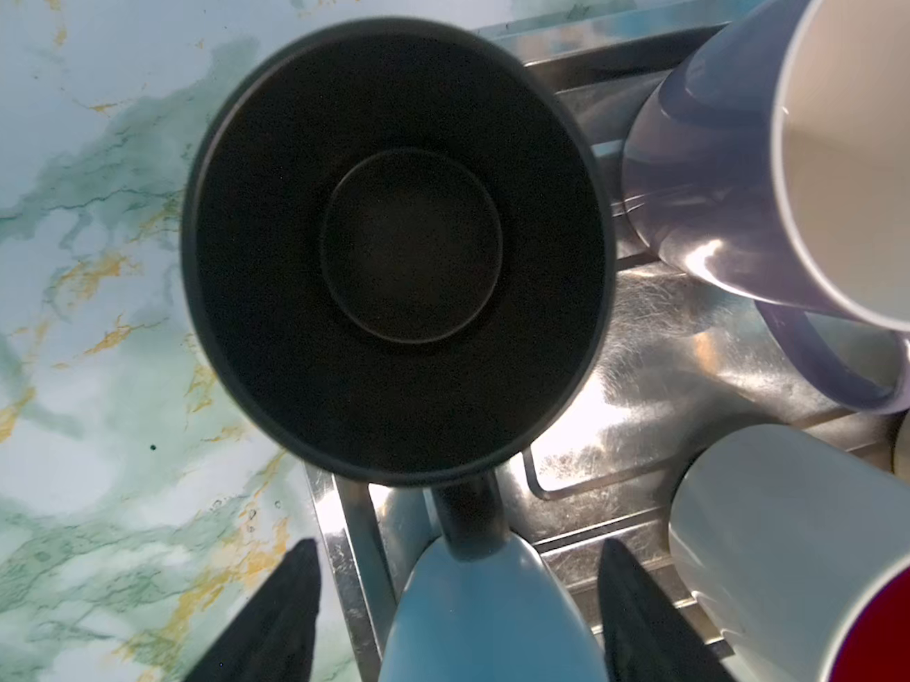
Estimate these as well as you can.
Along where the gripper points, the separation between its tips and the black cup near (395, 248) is 9.9 cm.
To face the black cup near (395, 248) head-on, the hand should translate 2.0 cm left and 2.6 cm up.
